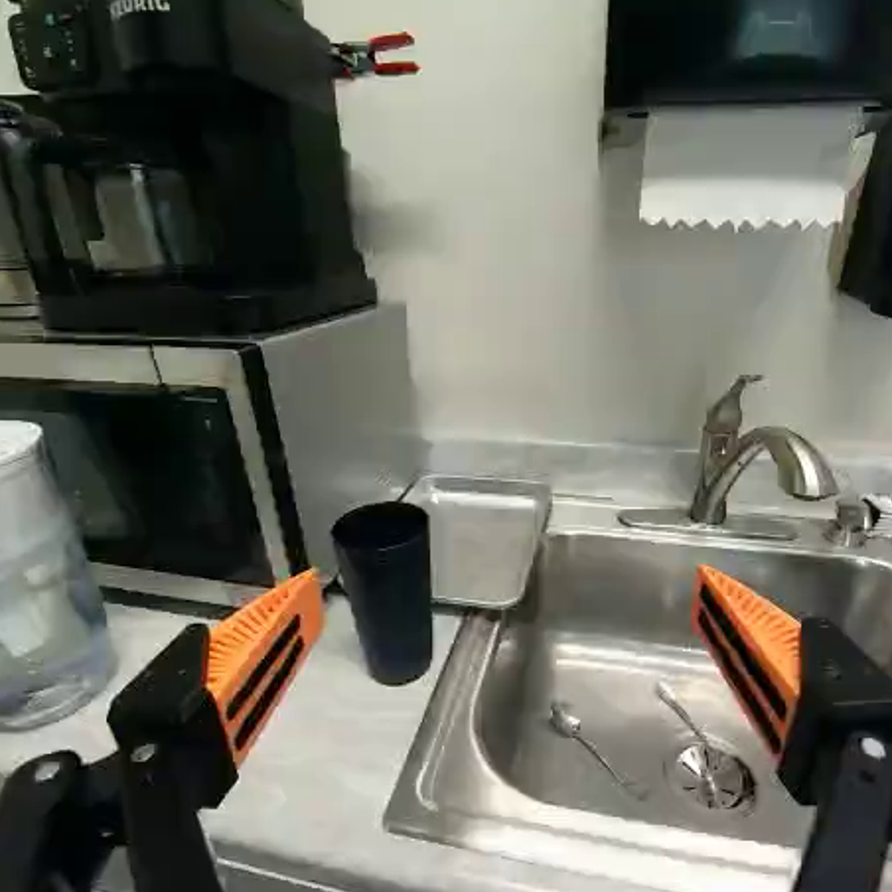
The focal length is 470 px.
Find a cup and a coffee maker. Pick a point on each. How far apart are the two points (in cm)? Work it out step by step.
Cup: pixel (370, 573), depth: about 41.9 cm
Coffee maker: pixel (172, 168), depth: about 48.7 cm
Difference across the image: about 47.0 cm
Depth difference = 48.7 - 41.9 = 6.8 cm
Distance = sqrt(difference across the image^2 + depth difference^2) = sqrt(47.0^2 + 6.8^2) = 47.5 cm
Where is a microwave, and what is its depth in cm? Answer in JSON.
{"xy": [212, 458], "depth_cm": 45.9}
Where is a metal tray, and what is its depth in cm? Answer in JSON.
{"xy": [488, 521], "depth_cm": 73.7}
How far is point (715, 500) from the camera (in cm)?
67.7
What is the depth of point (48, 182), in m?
0.48
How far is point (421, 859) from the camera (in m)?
0.34
